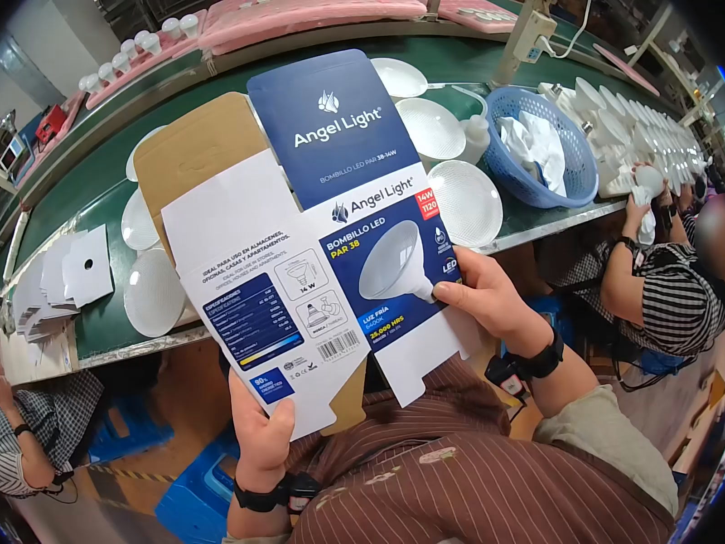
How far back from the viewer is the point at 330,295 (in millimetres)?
232

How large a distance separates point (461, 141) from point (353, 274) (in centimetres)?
28.4

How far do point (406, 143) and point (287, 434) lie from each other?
11.25 inches

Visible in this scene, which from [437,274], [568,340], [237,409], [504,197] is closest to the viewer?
[237,409]

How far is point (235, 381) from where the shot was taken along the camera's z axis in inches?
8.74

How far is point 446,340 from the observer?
27.9 cm

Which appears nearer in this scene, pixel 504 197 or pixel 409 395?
pixel 409 395

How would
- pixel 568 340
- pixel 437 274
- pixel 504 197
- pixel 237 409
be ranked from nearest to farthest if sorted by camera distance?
pixel 237 409
pixel 437 274
pixel 504 197
pixel 568 340

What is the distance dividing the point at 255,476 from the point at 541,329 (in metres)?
0.345

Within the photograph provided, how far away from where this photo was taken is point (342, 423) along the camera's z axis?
259 millimetres

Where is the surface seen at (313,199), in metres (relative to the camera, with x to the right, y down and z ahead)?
(-0.038, -0.058, 0.215)

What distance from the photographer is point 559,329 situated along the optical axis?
2.469 feet

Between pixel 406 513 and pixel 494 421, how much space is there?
297mm

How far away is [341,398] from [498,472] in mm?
167

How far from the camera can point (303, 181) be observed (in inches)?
8.36

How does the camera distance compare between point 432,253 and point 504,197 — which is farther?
point 504,197

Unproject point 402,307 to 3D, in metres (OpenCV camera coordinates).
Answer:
(0.038, 0.033, 0.258)

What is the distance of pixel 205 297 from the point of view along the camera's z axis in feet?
0.665

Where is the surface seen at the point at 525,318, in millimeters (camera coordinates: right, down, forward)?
(173, 47, 254)

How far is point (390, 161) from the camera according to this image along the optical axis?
0.769ft

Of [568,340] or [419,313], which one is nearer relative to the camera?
[419,313]

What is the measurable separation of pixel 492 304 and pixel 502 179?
1.074 ft

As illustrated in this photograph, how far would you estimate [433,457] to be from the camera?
0.740ft
